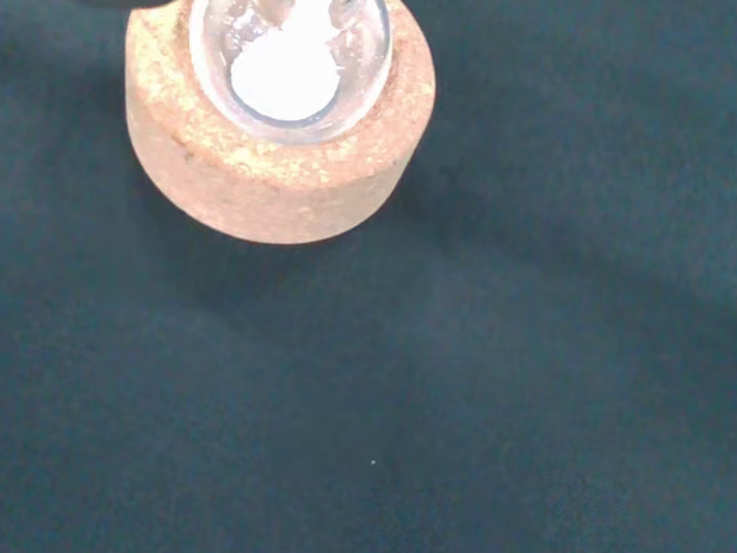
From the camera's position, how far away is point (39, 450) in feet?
0.62

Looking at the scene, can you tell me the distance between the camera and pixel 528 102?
10.62 inches

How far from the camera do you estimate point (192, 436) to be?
0.20 m

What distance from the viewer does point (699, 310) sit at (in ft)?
0.83

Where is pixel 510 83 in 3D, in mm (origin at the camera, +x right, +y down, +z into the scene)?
(45, -61, 271)

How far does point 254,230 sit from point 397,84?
52 millimetres

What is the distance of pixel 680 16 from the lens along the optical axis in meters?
0.30

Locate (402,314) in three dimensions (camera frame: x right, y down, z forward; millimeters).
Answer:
(9, 10, 226)

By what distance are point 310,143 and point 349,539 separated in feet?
0.31

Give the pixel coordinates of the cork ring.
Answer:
(280,151)

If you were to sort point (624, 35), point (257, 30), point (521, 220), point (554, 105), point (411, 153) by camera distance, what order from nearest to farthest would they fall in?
point (257, 30) < point (411, 153) < point (521, 220) < point (554, 105) < point (624, 35)

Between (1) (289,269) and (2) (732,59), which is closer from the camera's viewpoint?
(1) (289,269)

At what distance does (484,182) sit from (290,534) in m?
0.12

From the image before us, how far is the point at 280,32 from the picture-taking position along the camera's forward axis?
0.661 feet

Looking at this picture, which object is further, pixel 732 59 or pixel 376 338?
pixel 732 59

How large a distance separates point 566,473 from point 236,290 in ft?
0.32

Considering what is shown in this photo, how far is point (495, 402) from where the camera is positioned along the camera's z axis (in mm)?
222

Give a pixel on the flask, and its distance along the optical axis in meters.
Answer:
[287, 74], 0.210 meters

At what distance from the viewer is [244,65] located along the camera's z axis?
0.21 meters
